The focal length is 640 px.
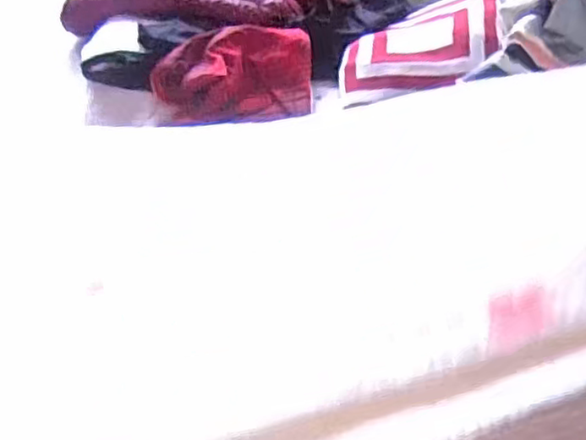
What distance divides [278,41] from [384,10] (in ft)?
0.663

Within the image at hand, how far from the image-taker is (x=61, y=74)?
3.902 feet

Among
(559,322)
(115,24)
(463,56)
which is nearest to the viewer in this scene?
(559,322)

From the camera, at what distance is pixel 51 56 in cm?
124.6

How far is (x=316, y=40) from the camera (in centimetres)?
104.3

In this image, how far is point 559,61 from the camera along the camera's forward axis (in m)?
0.666

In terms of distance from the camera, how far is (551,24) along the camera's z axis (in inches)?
26.66

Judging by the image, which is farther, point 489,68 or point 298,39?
point 298,39

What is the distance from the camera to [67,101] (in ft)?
3.560

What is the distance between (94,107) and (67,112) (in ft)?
0.360

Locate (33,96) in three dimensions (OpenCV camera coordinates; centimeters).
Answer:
(-45.4, -21.5, 109.4)

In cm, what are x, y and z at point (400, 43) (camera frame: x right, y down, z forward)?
(15.9, -26.3, 96.0)

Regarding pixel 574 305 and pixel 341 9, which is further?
pixel 341 9

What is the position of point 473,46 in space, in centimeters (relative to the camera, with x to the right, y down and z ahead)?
(25.4, -24.5, 91.7)

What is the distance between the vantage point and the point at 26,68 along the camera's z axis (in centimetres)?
120.1

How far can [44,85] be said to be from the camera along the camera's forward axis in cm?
114.5

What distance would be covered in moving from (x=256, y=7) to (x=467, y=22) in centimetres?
34.2

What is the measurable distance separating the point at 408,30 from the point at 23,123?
0.606 metres

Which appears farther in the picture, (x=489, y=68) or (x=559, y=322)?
(x=489, y=68)

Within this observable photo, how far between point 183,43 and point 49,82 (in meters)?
0.339

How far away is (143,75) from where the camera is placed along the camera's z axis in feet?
3.137

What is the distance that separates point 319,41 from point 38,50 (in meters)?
0.599

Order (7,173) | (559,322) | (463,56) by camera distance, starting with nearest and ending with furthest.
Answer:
(559,322), (7,173), (463,56)
